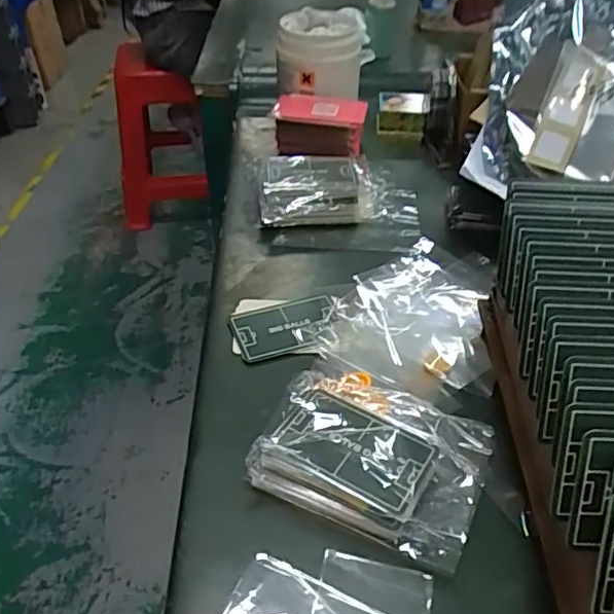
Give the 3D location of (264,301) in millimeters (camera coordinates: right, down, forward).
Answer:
(-34, -3, 459)

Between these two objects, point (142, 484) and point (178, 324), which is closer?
point (142, 484)

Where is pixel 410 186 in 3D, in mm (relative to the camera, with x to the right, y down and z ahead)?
(104, -119, 594)

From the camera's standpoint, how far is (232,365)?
1.330ft

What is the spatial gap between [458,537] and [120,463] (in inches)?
42.36

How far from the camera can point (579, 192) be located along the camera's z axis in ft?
1.235

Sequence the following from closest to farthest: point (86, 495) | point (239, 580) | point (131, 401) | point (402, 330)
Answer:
point (239, 580) < point (402, 330) < point (86, 495) < point (131, 401)

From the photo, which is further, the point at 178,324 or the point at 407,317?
the point at 178,324

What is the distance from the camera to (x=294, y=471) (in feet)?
1.019

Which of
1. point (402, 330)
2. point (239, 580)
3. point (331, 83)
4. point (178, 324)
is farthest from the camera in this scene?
point (178, 324)

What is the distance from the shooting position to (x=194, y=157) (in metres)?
2.275

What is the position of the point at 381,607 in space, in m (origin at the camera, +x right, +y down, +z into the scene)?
(0.037, 0.151, 0.274)

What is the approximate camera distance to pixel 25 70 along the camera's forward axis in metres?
2.540

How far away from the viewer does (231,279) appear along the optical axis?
1.594 feet

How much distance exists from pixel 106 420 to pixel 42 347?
0.341 metres

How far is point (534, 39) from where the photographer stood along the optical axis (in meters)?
0.596

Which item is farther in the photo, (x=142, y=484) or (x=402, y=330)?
(x=142, y=484)

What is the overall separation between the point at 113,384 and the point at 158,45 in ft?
3.506

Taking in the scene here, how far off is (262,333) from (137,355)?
1129mm

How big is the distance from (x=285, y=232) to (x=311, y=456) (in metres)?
0.265

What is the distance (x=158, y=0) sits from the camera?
170.1 centimetres

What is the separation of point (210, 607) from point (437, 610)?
0.114 metres

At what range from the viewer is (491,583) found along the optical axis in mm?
283
